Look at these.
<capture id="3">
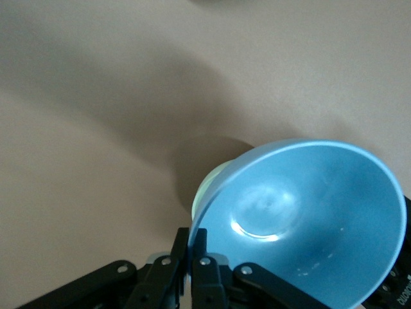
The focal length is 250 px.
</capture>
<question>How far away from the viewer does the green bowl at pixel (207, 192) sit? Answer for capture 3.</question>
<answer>~14.1 cm</answer>
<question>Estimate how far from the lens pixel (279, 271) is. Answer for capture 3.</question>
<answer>~19.2 cm</answer>
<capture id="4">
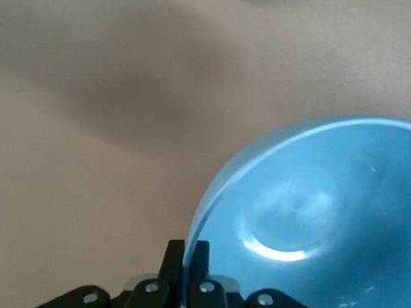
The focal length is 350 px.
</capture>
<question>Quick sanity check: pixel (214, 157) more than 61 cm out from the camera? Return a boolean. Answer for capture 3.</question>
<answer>false</answer>
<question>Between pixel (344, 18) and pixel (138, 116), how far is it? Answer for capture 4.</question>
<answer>~20.3 cm</answer>
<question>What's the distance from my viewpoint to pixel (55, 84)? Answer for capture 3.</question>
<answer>~27.4 cm</answer>
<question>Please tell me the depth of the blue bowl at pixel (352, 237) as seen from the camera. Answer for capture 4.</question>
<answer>~19.2 cm</answer>
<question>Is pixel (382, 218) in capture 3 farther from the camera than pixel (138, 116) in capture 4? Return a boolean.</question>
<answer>false</answer>
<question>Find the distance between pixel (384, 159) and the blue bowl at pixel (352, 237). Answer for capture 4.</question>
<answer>~5.1 cm</answer>
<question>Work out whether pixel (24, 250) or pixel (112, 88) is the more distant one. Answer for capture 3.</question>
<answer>pixel (24, 250)</answer>
